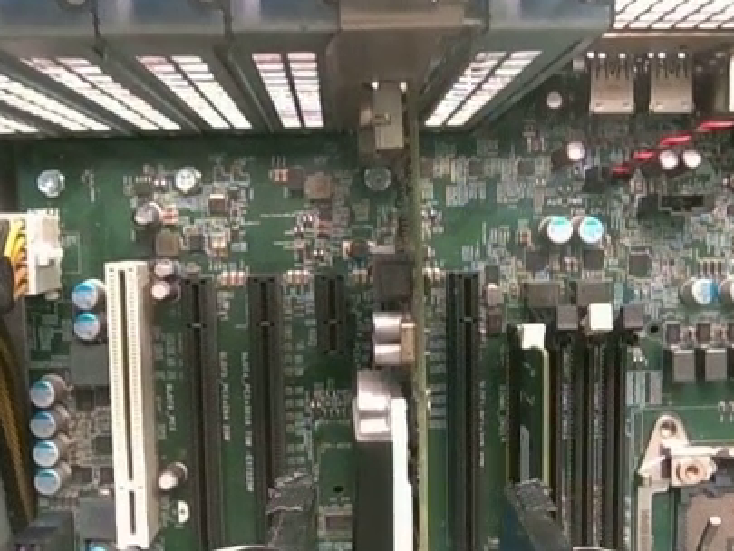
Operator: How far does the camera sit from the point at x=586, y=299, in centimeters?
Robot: 22.3 centimeters
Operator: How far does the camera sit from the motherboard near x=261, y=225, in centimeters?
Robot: 22.2 centimeters
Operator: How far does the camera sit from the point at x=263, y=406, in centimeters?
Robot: 22.4 centimeters
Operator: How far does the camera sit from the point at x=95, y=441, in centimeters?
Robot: 22.2 centimeters
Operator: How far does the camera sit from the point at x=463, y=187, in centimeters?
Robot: 22.4 centimeters
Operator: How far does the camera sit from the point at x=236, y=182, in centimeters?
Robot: 22.1 centimeters
